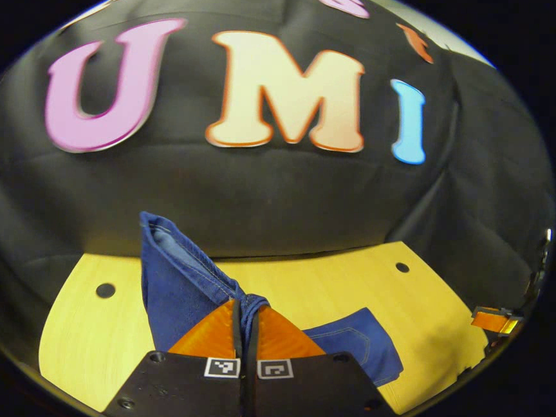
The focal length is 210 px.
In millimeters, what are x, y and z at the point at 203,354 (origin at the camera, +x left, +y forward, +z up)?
(30, 65, -73)

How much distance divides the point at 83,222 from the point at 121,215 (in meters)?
0.125

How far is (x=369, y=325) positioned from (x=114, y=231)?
0.632 meters

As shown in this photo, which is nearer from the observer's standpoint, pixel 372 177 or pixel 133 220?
pixel 133 220

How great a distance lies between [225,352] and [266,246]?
0.432 m

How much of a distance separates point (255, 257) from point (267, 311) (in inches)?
17.00

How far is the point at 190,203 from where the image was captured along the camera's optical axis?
0.380m

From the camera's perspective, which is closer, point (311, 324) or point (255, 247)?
point (311, 324)

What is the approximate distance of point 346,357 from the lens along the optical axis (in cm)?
6.1

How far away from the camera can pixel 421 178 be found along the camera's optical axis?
535 millimetres

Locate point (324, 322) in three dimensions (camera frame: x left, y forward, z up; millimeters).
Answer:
(-110, 376, -274)

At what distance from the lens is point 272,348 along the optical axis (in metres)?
0.076

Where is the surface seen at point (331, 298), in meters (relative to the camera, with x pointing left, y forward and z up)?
(-0.134, 0.440, -0.239)

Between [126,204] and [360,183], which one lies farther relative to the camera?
[360,183]

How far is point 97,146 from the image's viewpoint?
255 millimetres

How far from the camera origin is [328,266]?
546 millimetres

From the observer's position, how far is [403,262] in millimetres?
597

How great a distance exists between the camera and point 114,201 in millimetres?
327

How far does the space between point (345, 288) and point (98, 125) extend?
68.3 cm

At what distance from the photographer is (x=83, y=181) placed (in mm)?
279

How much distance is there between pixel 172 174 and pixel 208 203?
0.319 feet

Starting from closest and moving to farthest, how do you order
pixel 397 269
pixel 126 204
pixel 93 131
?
pixel 93 131
pixel 126 204
pixel 397 269

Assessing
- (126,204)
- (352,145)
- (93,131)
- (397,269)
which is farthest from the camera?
(397,269)
